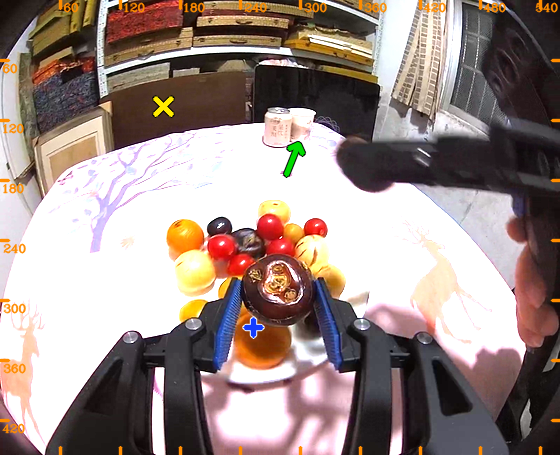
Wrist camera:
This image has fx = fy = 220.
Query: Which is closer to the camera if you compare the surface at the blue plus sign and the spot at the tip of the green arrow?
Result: the surface at the blue plus sign
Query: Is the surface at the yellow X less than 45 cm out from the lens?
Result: nope
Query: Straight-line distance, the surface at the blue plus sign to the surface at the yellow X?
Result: 130.3 cm
